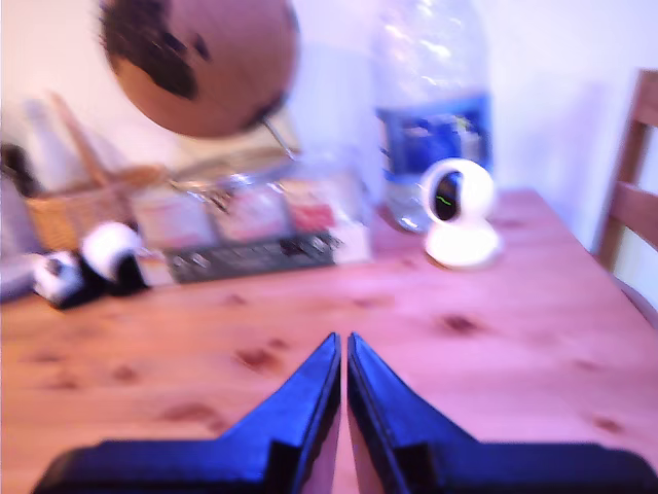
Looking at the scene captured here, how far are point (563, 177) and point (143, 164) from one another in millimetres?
731

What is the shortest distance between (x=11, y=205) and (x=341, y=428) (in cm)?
74.2

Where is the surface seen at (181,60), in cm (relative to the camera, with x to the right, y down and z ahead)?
(-17.4, -21.3, 52.7)

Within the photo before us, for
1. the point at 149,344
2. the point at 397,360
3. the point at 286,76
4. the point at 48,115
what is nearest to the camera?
the point at 397,360

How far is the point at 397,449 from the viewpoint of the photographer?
72mm

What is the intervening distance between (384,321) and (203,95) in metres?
0.342

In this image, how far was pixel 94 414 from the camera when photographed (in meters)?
0.409

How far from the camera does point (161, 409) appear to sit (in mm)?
400

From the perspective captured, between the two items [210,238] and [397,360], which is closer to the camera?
[397,360]

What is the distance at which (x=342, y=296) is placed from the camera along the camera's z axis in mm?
533

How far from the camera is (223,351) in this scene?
1.531 feet

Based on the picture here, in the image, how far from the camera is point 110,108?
2.689ft

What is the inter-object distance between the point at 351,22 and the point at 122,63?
32.3 centimetres

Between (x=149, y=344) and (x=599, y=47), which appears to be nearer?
(x=149, y=344)

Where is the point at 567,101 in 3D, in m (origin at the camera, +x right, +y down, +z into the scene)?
(0.341, -0.219, 0.690)

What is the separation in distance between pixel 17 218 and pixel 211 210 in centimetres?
43.1

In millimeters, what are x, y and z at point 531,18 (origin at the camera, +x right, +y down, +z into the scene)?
(270, -321, 648)

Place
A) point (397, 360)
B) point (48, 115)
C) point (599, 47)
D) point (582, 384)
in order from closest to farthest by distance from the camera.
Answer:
point (582, 384) → point (397, 360) → point (599, 47) → point (48, 115)

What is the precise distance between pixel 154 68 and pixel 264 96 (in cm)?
13.1

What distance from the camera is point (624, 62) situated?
0.652 m

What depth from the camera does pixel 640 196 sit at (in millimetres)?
595

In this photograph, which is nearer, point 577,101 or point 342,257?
point 342,257

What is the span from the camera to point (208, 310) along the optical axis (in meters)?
0.557
